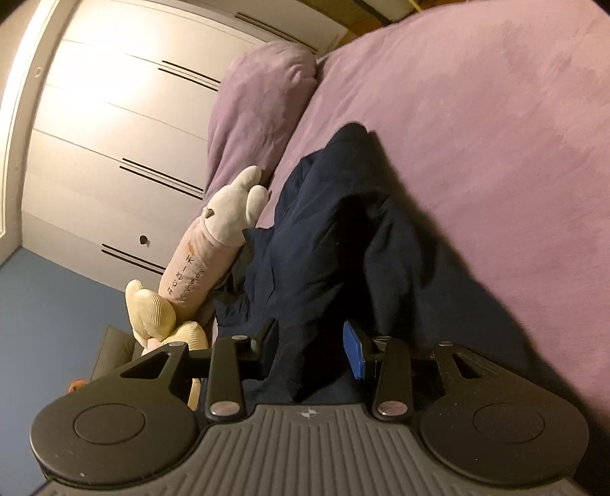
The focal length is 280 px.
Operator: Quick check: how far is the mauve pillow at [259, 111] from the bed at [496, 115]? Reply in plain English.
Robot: The Euclidean distance from the mauve pillow at [259, 111] to the bed at [496, 115] measures 24.0 in.
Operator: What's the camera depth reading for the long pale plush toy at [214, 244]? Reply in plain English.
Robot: From the viewpoint of this photo, the long pale plush toy at [214, 244] is 26.2 in away.
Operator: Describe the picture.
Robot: A tilted view shows a black gripper in front of a dark cloth on a pinkish-purple bed, with plush toys, a pillow and white cabinets beyond.
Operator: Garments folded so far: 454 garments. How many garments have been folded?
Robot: 454 garments
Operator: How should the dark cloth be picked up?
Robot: Pinch a raised fold gently between the fingers and lift slowly so it doesn't drag the bedding.
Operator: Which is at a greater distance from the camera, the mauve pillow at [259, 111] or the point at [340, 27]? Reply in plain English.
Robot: From the camera's viewpoint, the farther of the mauve pillow at [259, 111] and the point at [340, 27] is the point at [340, 27].
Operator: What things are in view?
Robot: A dark navy cloth, pale plush toys, a mauve pillow, pinkish-purple bedding, white cabinets and a black gripper.
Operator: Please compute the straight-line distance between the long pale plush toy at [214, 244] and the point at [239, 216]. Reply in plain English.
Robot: Taking depth into account, the long pale plush toy at [214, 244] and the point at [239, 216] are 3.9 in apart.
